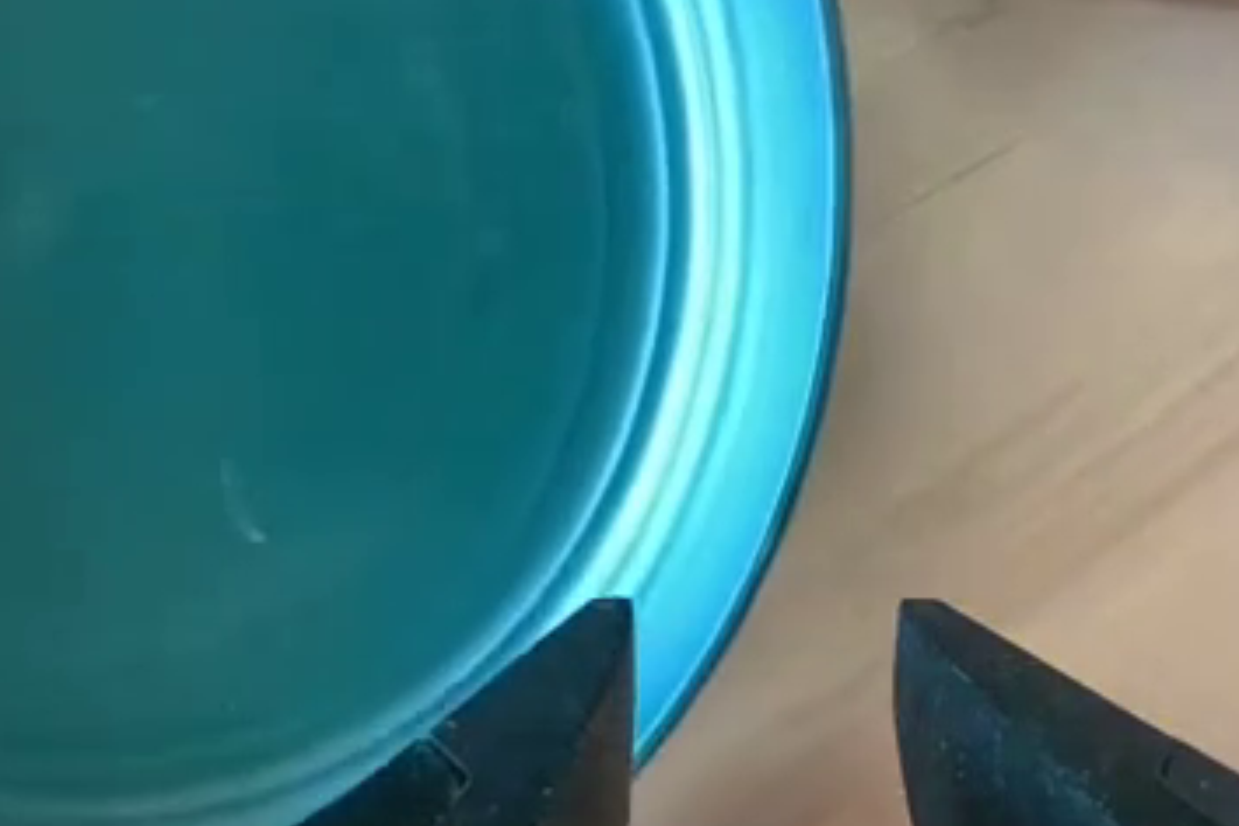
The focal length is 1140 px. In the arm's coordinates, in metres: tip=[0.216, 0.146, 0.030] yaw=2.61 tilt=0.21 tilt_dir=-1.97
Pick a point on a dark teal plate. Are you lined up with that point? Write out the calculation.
Dark teal plate: pixel (75, 271)
Spot straight below the gripper: (766, 571)
Error right in the image ≈ -0.089 m
Error up in the image ≈ 0.038 m
Image right, in the arm's axes = (cos(yaw), sin(yaw)) = (cos(2.61), sin(2.61)) = (-0.862, 0.507)
Image up, in the arm's axes = (-sin(yaw), cos(yaw)) = (-0.507, -0.862)
Move = error right · image right + error up · image up = -0.089 · (-0.862, 0.507) + 0.038 · (-0.507, -0.862) = (0.057, -0.078) m
New position = tip + move = (0.216, 0.146) + (0.057, -0.078) = (0.273, 0.068) m
Distance to move = √(0.057² + (-0.078)²) = 0.097 m
Lined up (within 0.02 m)? 0.097 ≥ 0.02, so no
